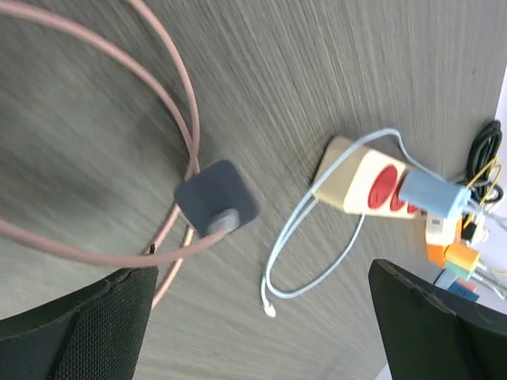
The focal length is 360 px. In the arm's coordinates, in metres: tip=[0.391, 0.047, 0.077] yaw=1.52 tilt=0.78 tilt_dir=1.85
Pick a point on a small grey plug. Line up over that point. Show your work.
Small grey plug: at (225, 220)
Going straight down, the gripper lands at: (186, 200)
Offset right in the image ≈ -0.007 m, after correcting for the viewing angle (in raw pixels, the point is right of the landing spot)
Offset up in the image ≈ 0.015 m, after correcting for the viewing angle (in raw pixels, the point is below the landing spot)
Image right, in the arm's axes = (cos(yaw), sin(yaw)) = (cos(1.52), sin(1.52)) = (0.051, 0.999)
Image up, in the arm's axes = (-sin(yaw), cos(yaw)) = (-0.999, 0.051)
Move = offset right * image right + offset up * image up = -0.007 * (0.051, 0.999) + 0.015 * (-0.999, 0.051) = (-0.015, -0.006) m
Goal = tip + move = (0.391, 0.047) + (-0.015, -0.006) = (0.376, 0.041) m
Length of the move = sqrt((-0.015)^2 + (-0.006)^2) = 0.016 m
Lined up already (within 0.02 m)? 0.016 < 0.02, so yes
